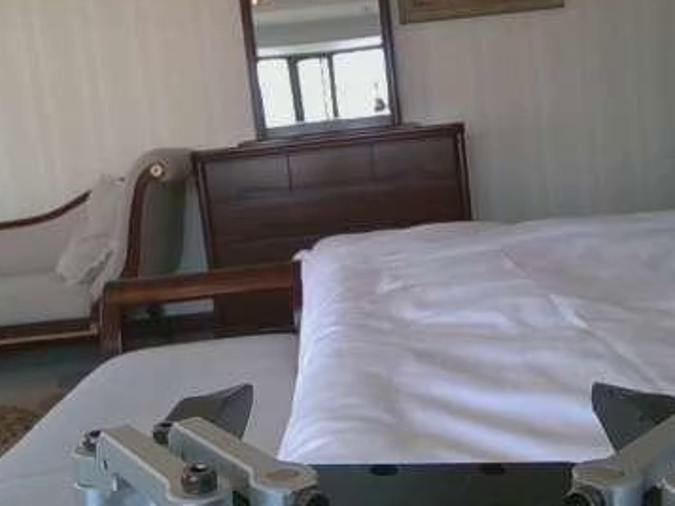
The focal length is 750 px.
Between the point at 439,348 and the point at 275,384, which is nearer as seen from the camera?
the point at 439,348

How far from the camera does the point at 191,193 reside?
3509mm

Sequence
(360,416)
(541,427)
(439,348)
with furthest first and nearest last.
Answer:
(439,348) > (360,416) > (541,427)

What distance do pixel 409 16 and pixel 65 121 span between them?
172.5 centimetres

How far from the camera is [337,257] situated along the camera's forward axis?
152.2 centimetres

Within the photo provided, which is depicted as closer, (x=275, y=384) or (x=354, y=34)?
(x=275, y=384)

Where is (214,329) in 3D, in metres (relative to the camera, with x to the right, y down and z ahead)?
(-0.547, 0.344, 3.415)

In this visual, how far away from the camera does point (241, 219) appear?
319.7cm

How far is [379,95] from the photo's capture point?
11.660 feet

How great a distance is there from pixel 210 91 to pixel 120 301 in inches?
81.58

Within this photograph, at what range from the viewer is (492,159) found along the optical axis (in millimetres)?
3627

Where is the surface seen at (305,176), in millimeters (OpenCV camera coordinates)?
(-131, -325, 3172)

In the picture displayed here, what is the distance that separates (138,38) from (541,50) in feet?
6.354

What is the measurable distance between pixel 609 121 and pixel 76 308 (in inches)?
101.98

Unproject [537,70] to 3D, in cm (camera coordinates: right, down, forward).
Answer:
(98.2, -89.2, 356.4)

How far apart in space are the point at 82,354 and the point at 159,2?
167.4cm

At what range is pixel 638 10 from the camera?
3.517 m

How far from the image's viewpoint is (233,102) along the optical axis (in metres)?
3.607

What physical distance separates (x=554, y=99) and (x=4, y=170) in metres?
2.691

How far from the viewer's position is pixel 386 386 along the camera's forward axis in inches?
27.55

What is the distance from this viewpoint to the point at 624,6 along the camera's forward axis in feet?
11.535

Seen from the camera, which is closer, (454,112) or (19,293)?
(19,293)

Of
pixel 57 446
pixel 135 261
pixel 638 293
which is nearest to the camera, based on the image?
pixel 638 293
